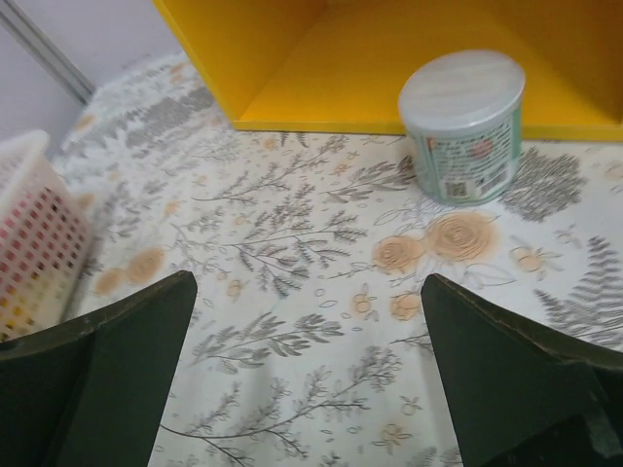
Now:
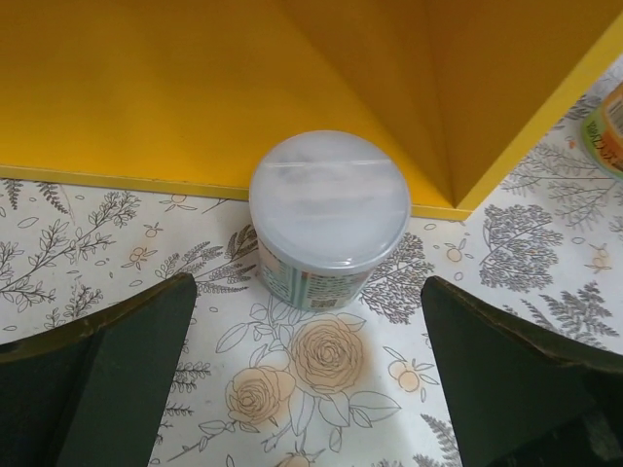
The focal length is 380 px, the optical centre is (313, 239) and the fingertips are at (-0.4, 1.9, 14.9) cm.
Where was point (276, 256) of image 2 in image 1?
[409, 130]
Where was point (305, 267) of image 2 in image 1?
[426, 131]
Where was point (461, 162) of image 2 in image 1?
out of view
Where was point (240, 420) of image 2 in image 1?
[379, 265]
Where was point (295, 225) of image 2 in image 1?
[421, 105]
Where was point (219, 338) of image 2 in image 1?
[378, 216]
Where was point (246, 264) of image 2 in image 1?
[409, 174]
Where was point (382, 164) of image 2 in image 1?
[502, 65]
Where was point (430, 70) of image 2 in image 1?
out of view
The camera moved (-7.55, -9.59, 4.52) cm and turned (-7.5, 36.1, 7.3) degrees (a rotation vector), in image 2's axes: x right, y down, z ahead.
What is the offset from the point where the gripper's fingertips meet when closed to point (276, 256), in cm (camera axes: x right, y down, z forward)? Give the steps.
Same point in image 1: (409, 130)
Lens distortion: small
Corrected for the turn = (409, 130) rotated by (7.5, -36.1, -7.3) degrees = (138, 68)
Disparity in y = 68 − 256 = -188 px
Pixels from centre = 68 − 239 = -171 px
Depth = (focal length × move down − pixels from centre × move ahead) / disparity = (380 × (-9.59) − (-171) × 4.52) / (-188) = (-3644.2 − (-772.92)) / (-188) = -2871.28 / (-188) = 15.3 cm
Right of the camera = (x − centre x) × depth / focal length = (276 − 313) × 15.3 / 380 = -1.5 cm
Down from the camera = (y − centre y) × depth / focal length = (256 − 239) × 15.3 / 380 = 0.7 cm
From the fingertips = (right, down, depth) − fingertips = (-1.5, 0.7, 15.3) − (-0.4, 1.9, 14.9) = (-1.1, -1.2, 0.4) cm
Is that point where the fingertips would close? maybe
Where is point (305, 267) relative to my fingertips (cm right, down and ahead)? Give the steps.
Same point in image 1: (426, 131)
Lens distortion: small
Corrected for the turn = (426, 131) rotated by (7.5, -36.1, -7.3) degrees = (158, 71)
Disparity in y = 71 − 267 = -196 px
Pixels from centre = 71 − 239 = -168 px
Depth = (focal length × move down − pixels from centre × move ahead) / disparity = (380 × (-9.59) − (-168) × 4.52) / (-196) = (-3644.2 − (-759.36)) / (-196) = -2884.84 / (-196) = 14.7 cm
Right of the camera = (x − centre x) × depth / focal length = (305 − 313) × 14.7 / 380 = -0.3 cm
Down from the camera = (y − centre y) × depth / focal length = (267 − 239) × 14.7 / 380 = 1.1 cm
From the fingertips = (right, down, depth) − fingertips = (-0.3, 1.1, 14.7) − (-0.4, 1.9, 14.9) = (0.1, -0.8, -0.2) cm
Is that point where the fingertips would close? yes
